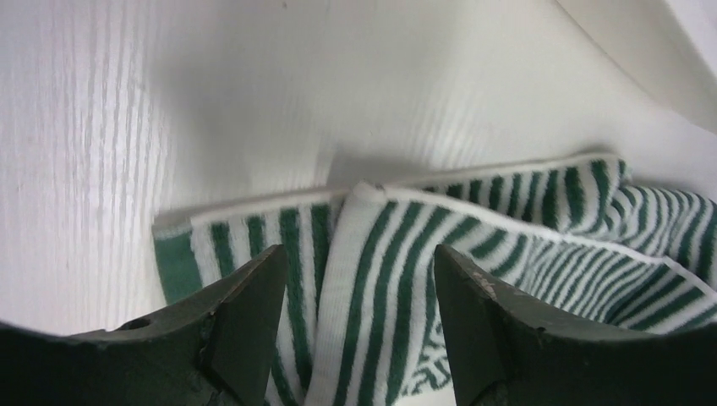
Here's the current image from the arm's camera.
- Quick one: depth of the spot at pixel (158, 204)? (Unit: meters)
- 0.155 m.
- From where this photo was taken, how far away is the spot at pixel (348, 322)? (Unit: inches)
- 8.8 in.
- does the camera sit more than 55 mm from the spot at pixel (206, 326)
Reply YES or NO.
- YES.
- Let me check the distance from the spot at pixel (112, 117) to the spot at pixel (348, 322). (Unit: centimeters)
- 16.1 cm.
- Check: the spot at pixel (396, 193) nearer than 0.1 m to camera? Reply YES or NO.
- NO.
